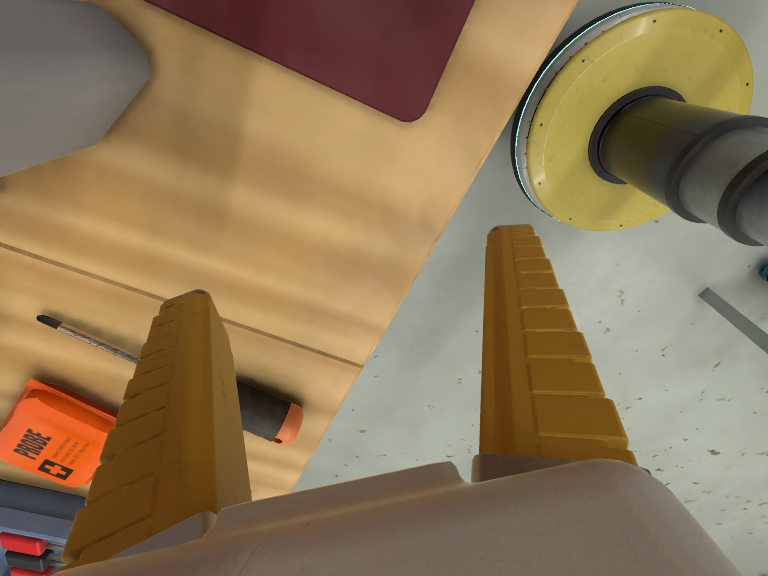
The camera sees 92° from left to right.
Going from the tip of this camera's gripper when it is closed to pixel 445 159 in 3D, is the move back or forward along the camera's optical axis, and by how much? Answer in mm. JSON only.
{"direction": "forward", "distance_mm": 30}

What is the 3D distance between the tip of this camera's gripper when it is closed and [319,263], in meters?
0.075

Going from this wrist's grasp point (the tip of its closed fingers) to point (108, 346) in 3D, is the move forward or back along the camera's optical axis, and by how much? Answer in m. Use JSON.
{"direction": "forward", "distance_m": 0.101}

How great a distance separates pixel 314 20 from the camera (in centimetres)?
16.3

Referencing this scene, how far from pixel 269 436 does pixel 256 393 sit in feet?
0.114

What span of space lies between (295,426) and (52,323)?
0.615 ft

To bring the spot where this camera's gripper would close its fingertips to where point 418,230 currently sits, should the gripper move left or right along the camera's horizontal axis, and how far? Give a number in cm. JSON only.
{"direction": "right", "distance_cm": 3.4}

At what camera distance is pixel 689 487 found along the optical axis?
78.66 inches

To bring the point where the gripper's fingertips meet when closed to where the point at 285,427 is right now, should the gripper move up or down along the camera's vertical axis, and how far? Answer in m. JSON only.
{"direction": "down", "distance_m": 0.109}

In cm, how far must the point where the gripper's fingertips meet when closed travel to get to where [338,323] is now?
10.1

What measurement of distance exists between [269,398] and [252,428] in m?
0.025

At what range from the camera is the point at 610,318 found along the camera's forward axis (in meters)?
1.391

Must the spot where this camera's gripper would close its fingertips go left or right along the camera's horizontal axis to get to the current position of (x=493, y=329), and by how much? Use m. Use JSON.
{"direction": "right", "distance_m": 0.042}

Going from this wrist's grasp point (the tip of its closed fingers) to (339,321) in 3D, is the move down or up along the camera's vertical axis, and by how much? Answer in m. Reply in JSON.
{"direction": "down", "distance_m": 0.025}

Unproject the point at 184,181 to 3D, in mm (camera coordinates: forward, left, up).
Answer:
(210, 113, 60)

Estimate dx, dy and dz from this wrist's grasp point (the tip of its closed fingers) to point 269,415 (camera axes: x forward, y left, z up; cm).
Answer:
(11.6, 7.4, -9.9)

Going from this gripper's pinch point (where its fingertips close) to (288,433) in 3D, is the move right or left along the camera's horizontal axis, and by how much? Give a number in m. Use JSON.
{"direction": "left", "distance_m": 0.060}

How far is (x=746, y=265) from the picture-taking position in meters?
1.250

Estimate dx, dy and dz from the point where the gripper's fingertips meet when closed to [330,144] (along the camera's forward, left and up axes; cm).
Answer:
(2.8, 1.5, 7.5)

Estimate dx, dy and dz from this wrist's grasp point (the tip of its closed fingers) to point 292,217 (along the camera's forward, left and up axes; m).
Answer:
(0.052, 0.041, 0.041)
